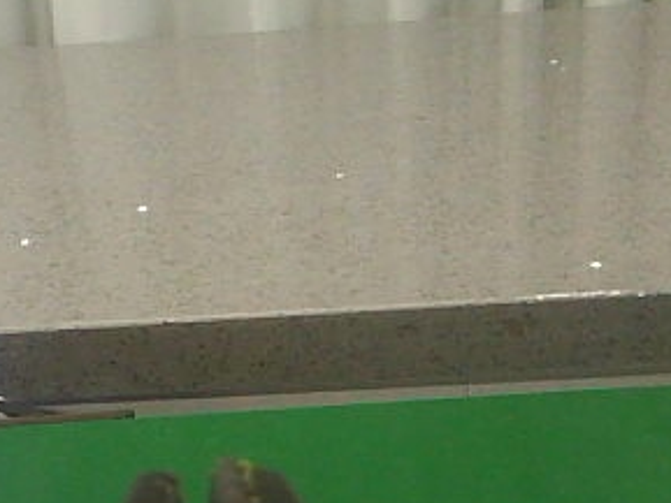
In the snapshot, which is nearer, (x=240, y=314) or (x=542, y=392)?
(x=542, y=392)

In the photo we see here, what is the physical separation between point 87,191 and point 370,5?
20.64 inches

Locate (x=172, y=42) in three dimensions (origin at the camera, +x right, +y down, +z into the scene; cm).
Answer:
(-16.1, -20.7, 112.5)

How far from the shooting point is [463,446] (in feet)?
1.532

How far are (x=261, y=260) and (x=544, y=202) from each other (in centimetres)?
16.8

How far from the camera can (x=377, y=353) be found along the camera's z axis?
0.543m

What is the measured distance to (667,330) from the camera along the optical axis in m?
0.548

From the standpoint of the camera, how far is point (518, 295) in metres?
0.541

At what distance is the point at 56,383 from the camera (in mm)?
538

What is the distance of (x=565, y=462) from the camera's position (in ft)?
1.493

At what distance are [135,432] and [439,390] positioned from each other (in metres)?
0.152

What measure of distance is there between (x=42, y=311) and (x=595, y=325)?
26.2 cm

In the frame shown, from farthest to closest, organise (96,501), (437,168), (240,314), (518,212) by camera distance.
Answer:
(437,168) > (518,212) > (240,314) > (96,501)

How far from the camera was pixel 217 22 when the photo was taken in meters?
1.150

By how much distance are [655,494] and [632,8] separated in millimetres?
796

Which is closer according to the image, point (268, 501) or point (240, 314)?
point (268, 501)

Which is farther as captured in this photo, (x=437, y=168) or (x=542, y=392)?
(x=437, y=168)

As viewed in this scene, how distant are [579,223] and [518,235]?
3.4cm

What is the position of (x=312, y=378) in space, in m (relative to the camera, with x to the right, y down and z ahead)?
(-0.011, 0.061, 0.546)

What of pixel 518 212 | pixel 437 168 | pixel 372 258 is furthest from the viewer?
pixel 437 168

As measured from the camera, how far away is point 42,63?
1.066 meters

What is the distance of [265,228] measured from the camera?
63.7 cm

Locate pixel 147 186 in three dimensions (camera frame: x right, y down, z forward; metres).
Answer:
(-0.118, -0.041, 0.711)
